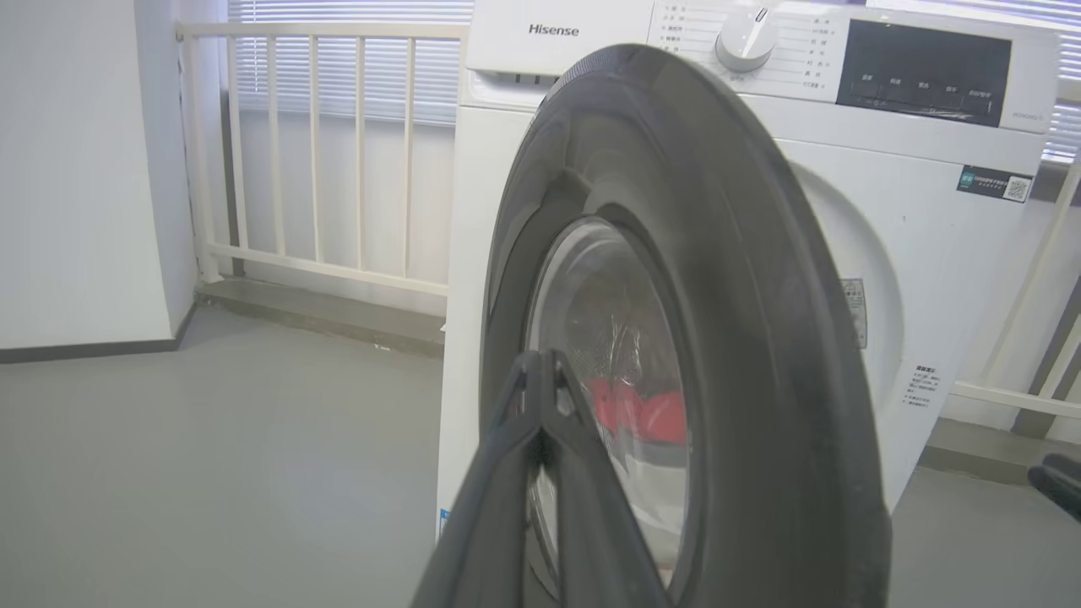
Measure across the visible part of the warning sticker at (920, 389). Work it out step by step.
Real size: about 4.4 cm
Edge pixels: (914, 404), (932, 367)
Size in the image = sqrt((932 - 914)^2 + (404 - 367)^2) = 41 px
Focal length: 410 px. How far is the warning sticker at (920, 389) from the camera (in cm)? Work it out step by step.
Depth = focal length * real size / size in the image = 410 * 4.4 / 41 = 44.0 cm
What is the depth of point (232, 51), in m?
1.44
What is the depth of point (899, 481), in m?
0.46
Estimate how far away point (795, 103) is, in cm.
39.4
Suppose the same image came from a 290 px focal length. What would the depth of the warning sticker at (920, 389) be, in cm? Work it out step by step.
Depth = focal length * real size / size in the image = 290 * 4.4 / 41 = 31.1 cm
